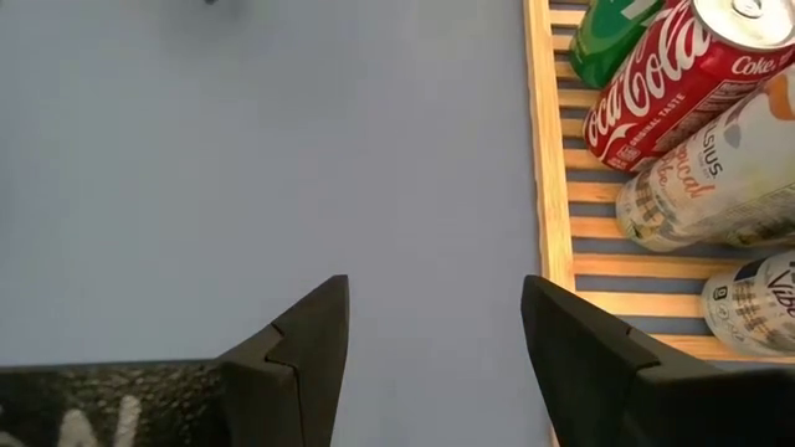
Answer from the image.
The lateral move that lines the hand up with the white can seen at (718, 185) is 0.145 m right.
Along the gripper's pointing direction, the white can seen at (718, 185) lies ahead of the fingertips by 0.096 m.
